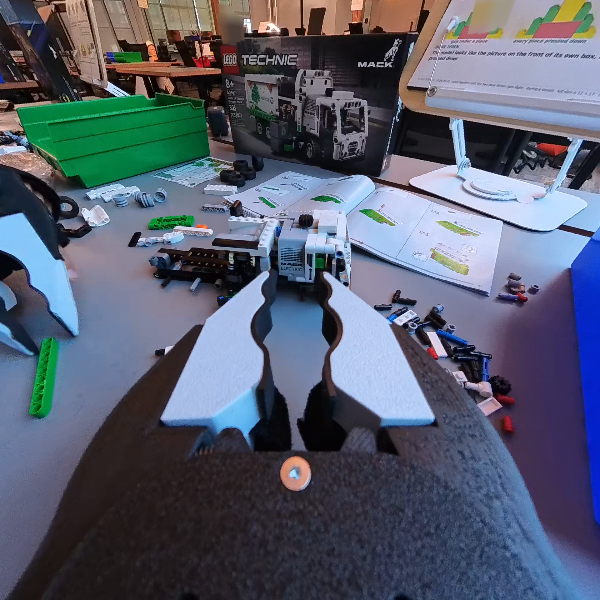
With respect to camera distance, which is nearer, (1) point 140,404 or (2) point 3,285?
(1) point 140,404

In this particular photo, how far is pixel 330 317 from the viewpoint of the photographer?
10.1cm

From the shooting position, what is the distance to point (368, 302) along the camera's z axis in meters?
0.248

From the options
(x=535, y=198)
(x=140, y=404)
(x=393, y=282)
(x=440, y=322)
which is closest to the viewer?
(x=140, y=404)

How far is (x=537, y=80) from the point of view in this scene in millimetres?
278

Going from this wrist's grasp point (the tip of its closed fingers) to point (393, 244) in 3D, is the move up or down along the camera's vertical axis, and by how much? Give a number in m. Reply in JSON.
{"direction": "up", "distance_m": 0.054}

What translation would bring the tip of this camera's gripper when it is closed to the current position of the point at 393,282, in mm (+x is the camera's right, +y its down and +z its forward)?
(101, -4, 117)

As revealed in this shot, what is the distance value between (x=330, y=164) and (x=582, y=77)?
0.345 metres

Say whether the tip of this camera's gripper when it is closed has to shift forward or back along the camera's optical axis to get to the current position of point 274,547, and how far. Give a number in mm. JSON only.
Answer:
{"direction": "back", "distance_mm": 111}

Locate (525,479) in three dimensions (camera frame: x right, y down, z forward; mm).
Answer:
(131, 104, 146)

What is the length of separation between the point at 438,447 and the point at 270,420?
13.1cm

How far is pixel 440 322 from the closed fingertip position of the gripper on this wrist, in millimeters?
149

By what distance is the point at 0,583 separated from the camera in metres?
0.119

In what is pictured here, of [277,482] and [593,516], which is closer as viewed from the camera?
[277,482]

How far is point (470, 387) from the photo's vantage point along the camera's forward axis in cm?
17.9

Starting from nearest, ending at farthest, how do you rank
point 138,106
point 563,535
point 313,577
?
point 313,577, point 563,535, point 138,106

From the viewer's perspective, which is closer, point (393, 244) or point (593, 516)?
point (593, 516)

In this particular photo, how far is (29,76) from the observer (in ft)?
5.993

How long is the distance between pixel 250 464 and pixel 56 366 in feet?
0.782

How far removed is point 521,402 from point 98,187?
26.20 inches

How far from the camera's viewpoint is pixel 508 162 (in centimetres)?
113.5

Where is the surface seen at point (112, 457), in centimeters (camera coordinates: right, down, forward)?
(-4.2, 3.5, 5.6)

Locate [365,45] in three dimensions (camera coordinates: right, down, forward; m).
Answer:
(0.098, -0.382, 0.378)

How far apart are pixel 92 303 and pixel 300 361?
218mm

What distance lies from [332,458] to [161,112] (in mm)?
634

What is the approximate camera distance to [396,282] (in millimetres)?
269

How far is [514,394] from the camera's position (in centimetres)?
18.1
